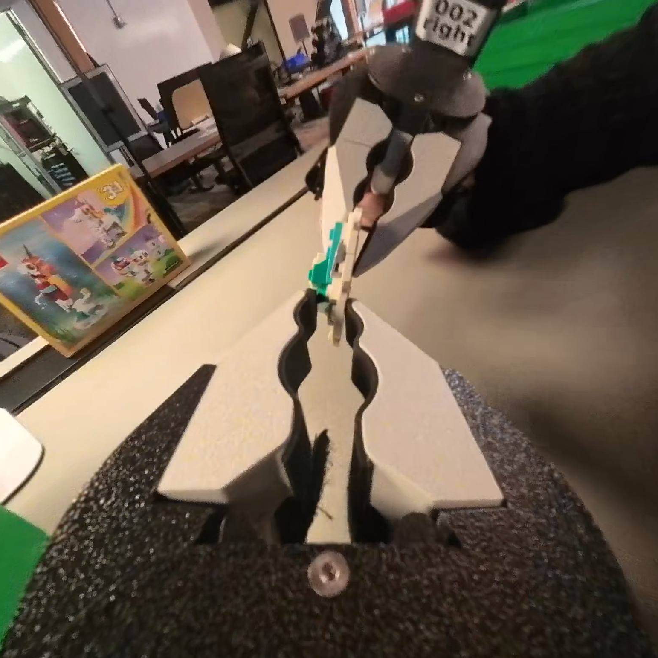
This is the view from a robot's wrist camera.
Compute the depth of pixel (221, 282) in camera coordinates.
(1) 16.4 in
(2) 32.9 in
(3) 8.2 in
1
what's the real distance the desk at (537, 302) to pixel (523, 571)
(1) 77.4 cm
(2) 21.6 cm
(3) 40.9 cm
2
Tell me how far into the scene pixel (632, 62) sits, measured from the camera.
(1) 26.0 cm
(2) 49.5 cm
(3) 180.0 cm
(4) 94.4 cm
1
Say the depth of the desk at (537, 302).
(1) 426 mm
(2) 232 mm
2
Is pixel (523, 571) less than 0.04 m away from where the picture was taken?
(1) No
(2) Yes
1
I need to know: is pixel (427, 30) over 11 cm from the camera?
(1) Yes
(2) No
1
